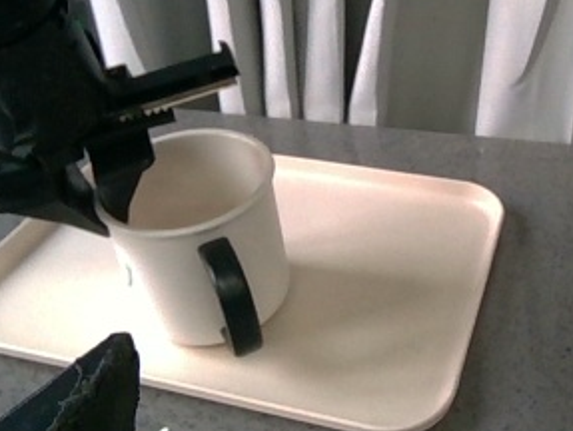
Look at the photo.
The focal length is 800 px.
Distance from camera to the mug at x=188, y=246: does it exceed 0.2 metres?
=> Yes
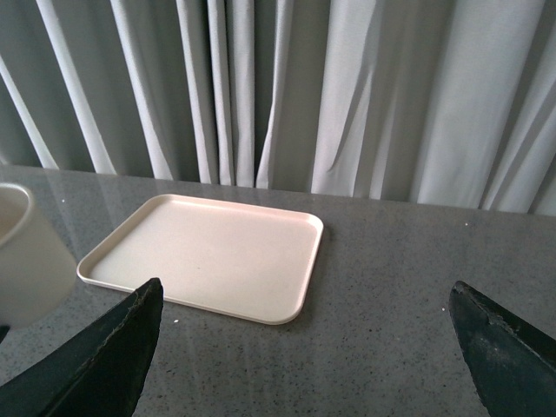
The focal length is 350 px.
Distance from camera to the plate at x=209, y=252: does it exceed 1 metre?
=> No
